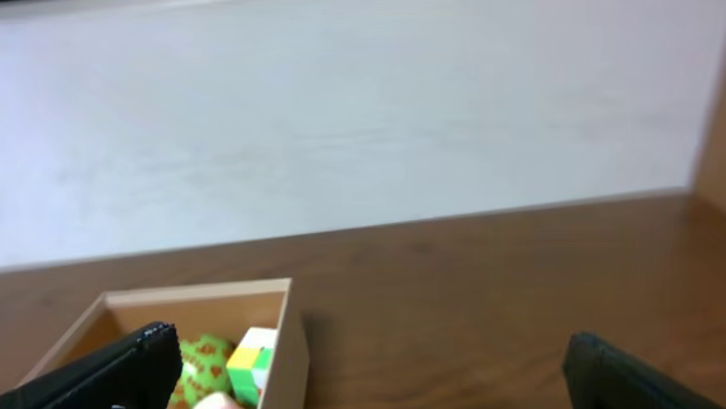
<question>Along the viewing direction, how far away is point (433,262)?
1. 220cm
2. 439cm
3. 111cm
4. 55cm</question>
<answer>4</answer>
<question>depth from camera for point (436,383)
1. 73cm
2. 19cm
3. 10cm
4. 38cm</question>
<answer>4</answer>
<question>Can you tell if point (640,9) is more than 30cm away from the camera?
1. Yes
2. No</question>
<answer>1</answer>
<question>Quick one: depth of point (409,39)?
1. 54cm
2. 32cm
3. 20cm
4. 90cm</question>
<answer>1</answer>
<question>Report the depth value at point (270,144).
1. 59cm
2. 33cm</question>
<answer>1</answer>
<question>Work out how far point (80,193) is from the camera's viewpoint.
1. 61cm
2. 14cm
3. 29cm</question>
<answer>1</answer>
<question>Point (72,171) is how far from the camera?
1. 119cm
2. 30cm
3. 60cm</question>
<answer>3</answer>
